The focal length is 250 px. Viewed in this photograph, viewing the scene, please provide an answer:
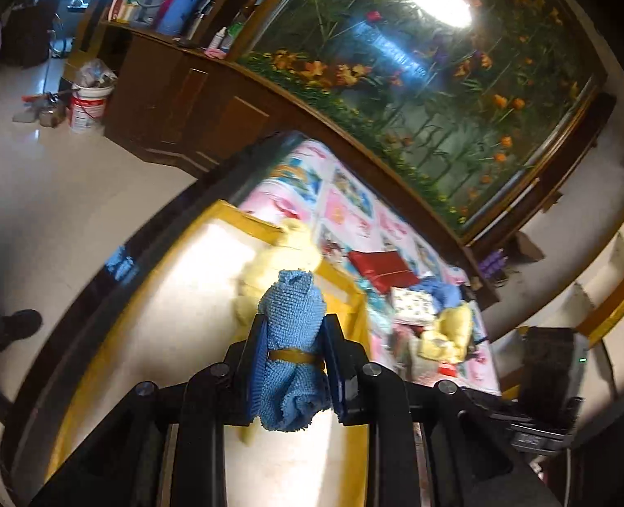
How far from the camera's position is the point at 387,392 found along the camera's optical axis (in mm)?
67

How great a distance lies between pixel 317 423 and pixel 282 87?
1380 mm

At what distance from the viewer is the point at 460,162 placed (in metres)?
1.29

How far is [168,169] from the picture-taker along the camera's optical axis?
131.1cm

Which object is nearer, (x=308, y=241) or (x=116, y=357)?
(x=116, y=357)

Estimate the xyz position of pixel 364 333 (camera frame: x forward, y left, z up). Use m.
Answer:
(0.238, -0.052, -0.079)

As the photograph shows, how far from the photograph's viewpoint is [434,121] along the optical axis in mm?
1171

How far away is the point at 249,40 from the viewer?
0.95 metres

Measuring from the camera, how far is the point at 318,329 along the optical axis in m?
0.11

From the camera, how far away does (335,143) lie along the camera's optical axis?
124.2cm

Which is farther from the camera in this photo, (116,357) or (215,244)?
(215,244)

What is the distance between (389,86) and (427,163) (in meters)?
0.50

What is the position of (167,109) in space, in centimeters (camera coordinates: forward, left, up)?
(105.7, 77.7, 79.4)

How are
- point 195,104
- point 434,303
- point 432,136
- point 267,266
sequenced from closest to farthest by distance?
point 267,266, point 434,303, point 195,104, point 432,136

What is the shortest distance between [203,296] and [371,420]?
161 mm

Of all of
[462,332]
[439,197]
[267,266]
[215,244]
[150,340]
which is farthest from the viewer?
[439,197]

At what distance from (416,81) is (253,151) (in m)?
1.16

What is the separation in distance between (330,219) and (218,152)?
1208mm

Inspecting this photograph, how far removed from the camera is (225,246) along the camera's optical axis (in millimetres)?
228

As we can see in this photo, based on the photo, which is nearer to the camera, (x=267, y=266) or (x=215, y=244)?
(x=267, y=266)

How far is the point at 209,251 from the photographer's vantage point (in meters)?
0.21

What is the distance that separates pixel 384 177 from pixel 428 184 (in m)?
0.32

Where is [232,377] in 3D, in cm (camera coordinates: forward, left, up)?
(7.5, 2.6, -4.2)
